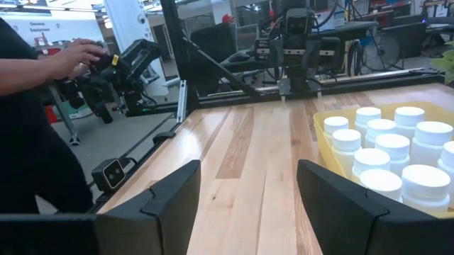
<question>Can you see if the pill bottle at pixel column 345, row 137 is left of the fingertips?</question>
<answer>Nope.</answer>
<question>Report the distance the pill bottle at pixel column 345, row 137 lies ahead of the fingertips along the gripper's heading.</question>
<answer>7.7 inches.</answer>
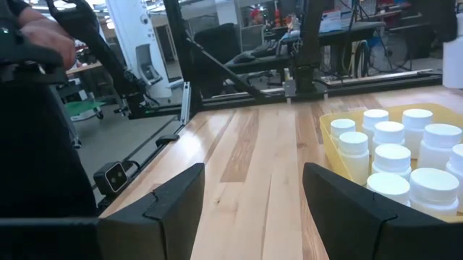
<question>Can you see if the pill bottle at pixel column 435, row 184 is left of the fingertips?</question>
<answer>Nope.</answer>
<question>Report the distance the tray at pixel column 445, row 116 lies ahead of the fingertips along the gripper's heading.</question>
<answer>9.8 inches.</answer>
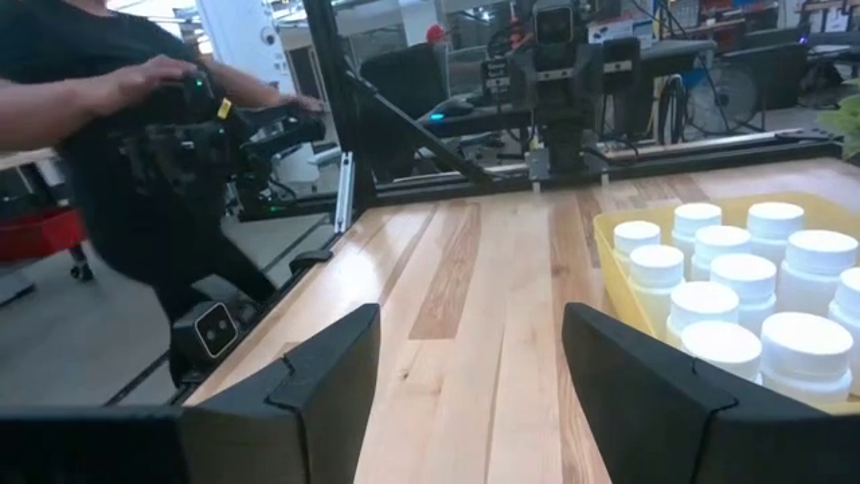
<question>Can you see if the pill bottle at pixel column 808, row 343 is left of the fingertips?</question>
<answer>Nope.</answer>
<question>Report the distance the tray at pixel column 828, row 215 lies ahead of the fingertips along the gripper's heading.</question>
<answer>9.8 inches.</answer>
